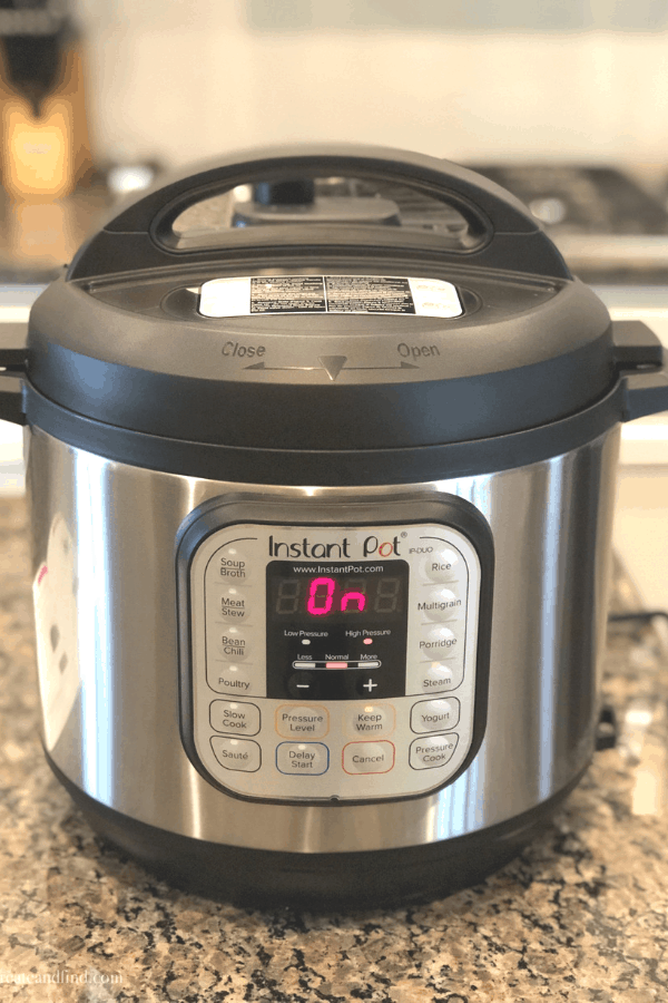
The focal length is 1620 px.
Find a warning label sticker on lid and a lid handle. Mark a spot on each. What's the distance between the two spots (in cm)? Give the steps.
Warning label sticker on lid: at (328, 295), depth: about 72.4 cm
Lid handle: at (290, 163), depth: about 74.6 cm
Gap across the image: about 6.7 cm
Depth gap = 74.6 - 72.4 = 2.2 cm
Distance = sqrt(gap across the image^2 + depth gap^2) = sqrt(6.7^2 + 2.2^2) = 7.1 cm
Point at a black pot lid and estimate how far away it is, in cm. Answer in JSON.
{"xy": [321, 311], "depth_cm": 70.2}
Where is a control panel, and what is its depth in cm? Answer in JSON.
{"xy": [331, 658], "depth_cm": 69.6}
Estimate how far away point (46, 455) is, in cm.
73.2
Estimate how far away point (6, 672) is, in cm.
95.3
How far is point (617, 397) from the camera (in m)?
0.74
